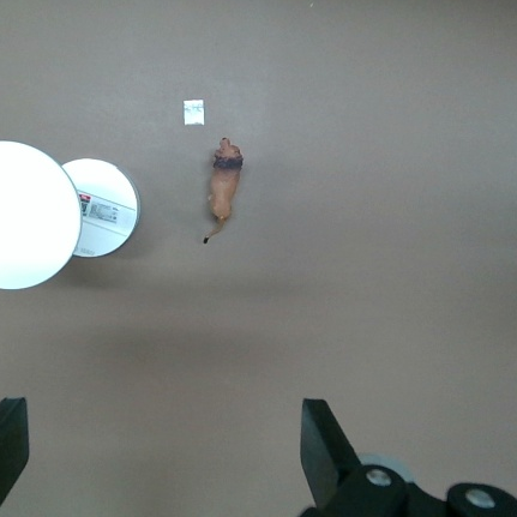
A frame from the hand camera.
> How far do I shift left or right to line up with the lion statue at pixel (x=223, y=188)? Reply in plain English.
The lateral shift required before the jaws line up with the lion statue at pixel (x=223, y=188) is 4.2 cm right.
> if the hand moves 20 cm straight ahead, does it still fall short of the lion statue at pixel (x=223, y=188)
Yes
